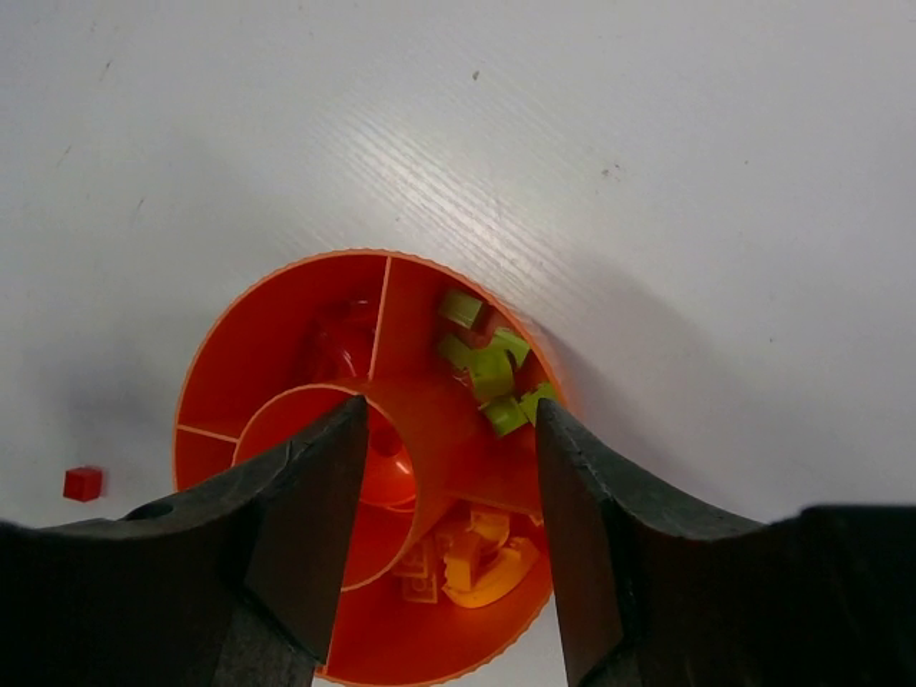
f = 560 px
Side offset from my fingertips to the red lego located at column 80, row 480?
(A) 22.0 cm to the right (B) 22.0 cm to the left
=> (B)
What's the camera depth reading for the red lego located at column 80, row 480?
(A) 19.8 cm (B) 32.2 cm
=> (B)
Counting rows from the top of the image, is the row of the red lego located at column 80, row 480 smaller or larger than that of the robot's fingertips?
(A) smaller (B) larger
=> (B)
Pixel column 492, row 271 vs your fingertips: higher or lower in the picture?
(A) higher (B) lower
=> (A)
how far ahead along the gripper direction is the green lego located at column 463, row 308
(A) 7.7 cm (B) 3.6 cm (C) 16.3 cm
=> (A)
